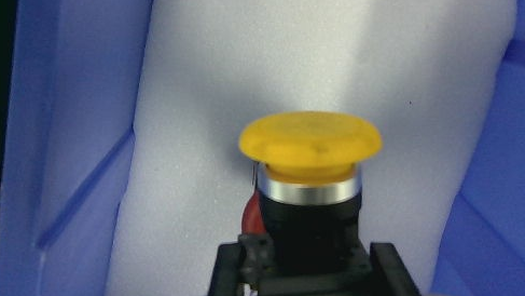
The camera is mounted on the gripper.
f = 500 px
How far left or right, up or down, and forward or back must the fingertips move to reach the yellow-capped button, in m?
0.002 right; 0.042 up; 0.005 back
